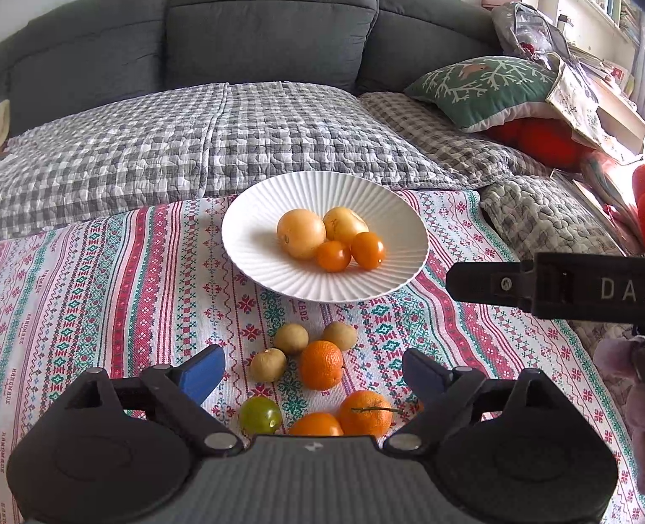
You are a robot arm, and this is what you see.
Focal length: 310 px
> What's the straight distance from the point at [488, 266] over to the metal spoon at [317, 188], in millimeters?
not in this picture
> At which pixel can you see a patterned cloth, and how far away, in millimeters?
[113, 284], 264 mm
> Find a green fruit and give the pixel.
[260, 415]
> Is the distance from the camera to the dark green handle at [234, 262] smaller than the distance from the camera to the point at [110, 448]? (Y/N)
not in view
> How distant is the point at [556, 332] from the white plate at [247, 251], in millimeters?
343
